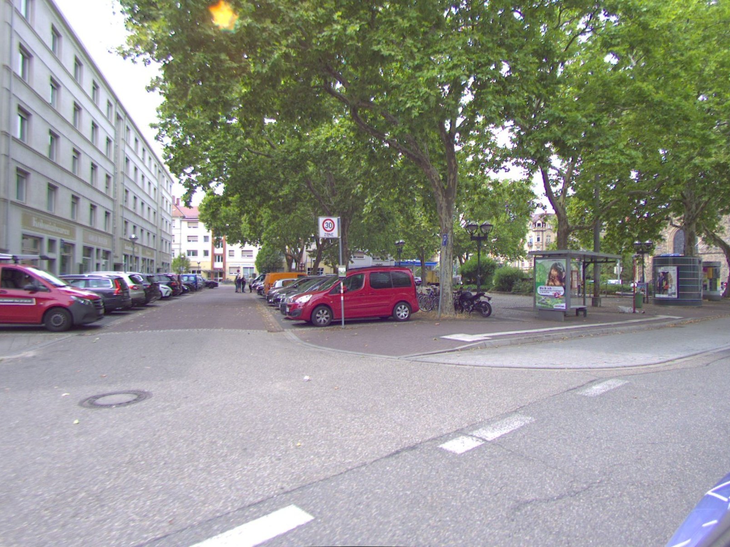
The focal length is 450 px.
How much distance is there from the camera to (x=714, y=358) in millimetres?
9108

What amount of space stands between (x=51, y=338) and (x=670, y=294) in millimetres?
28289

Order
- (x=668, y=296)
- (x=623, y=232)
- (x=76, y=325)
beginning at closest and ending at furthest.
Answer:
(x=76, y=325)
(x=668, y=296)
(x=623, y=232)

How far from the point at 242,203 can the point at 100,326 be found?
22951 mm

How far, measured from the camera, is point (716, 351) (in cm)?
1025

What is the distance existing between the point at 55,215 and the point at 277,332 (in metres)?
22.1

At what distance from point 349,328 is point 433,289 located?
7680 mm

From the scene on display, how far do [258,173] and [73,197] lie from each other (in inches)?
486

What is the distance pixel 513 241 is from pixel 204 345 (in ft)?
215

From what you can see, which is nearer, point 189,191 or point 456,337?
point 456,337

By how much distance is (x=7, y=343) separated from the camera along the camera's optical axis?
981 centimetres

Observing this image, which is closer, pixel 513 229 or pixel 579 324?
pixel 579 324

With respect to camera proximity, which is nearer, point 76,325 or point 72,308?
point 72,308

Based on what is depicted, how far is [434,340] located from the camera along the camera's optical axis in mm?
10117

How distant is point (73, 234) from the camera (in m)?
29.8

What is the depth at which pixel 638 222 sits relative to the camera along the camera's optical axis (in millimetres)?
36378

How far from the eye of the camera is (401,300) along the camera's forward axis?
49.4 feet

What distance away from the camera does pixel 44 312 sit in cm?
1239

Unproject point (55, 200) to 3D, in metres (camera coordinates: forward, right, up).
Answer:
(27.15, -18.77, 4.28)

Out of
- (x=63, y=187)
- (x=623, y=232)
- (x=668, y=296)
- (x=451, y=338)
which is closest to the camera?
(x=451, y=338)

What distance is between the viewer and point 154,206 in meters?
59.0

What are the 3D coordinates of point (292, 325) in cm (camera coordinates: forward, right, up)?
(1416, -227, -158)

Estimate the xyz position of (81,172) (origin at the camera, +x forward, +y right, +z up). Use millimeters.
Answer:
(31121, -19718, 6752)
